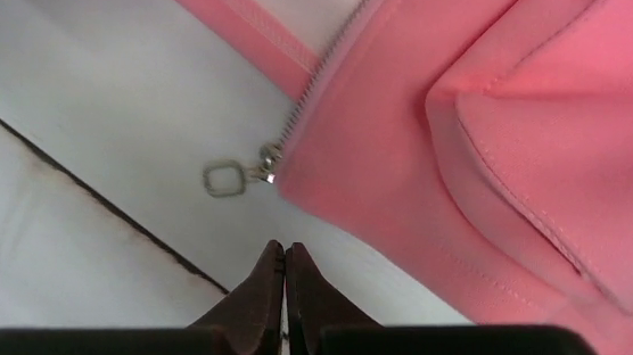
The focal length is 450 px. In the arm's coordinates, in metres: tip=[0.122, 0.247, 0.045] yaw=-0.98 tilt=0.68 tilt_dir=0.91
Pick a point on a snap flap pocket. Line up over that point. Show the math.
Snap flap pocket: pixel (564, 158)
Spot straight below the gripper: (315, 209)
Gap right in the image: about 0.089 m
Gap up in the image: about 0.029 m
Image right, in the arm's axes = (cos(yaw), sin(yaw)) = (cos(-0.98), sin(-0.98)) = (0.557, -0.830)
Image up, in the arm's axes = (-sin(yaw), cos(yaw)) = (0.830, 0.557)
Move = gap right * image right + gap up * image up = 0.089 * (0.557, -0.830) + 0.029 * (0.830, 0.557) = (0.074, -0.058) m
New position = tip + move = (0.122, 0.247) + (0.074, -0.058) = (0.196, 0.189) m
Distance to move = sqrt(0.074^2 + (-0.058)^2) = 0.094 m
Lined up already (within 0.02 m)? 0.094 >= 0.02, so no
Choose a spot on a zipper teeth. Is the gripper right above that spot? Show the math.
Zipper teeth: pixel (293, 118)
Spot straight below the gripper: (315, 209)
Gap right in the image: about -0.012 m
Gap up in the image: about 0.040 m
Image right, in the arm's axes = (cos(yaw), sin(yaw)) = (cos(-0.98), sin(-0.98)) = (0.557, -0.830)
Image up, in the arm's axes = (-sin(yaw), cos(yaw)) = (0.830, 0.557)
Move = gap right * image right + gap up * image up = -0.012 * (0.557, -0.830) + 0.040 * (0.830, 0.557) = (0.027, 0.032) m
New position = tip + move = (0.122, 0.247) + (0.027, 0.032) = (0.149, 0.279) m
Distance to move = sqrt(0.027^2 + 0.032^2) = 0.042 m
Lined up (within 0.02 m)? 0.042 >= 0.02, so no
